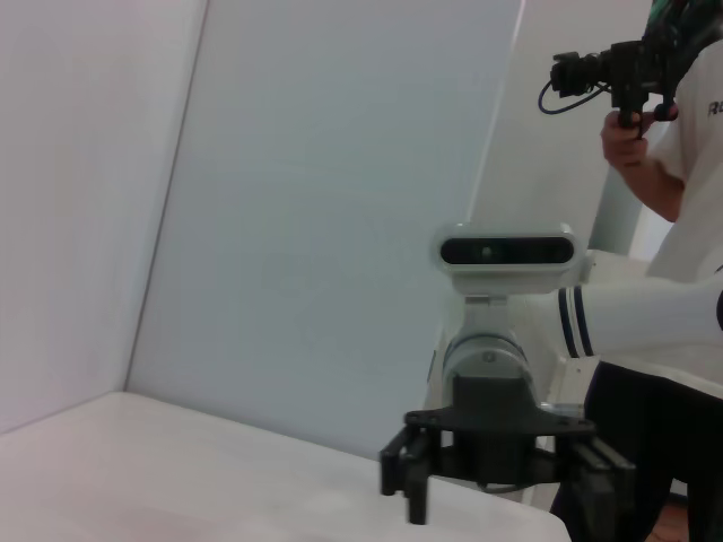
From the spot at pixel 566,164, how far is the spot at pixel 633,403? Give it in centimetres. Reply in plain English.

They're about 82.8cm apart.

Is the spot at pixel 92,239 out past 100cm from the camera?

nope

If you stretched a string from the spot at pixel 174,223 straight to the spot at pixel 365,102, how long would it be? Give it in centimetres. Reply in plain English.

My estimate is 28.5cm.

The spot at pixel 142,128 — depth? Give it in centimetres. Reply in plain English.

Maybe 77.9cm.

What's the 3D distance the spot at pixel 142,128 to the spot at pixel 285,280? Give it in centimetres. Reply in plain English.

Roughly 24.5cm.

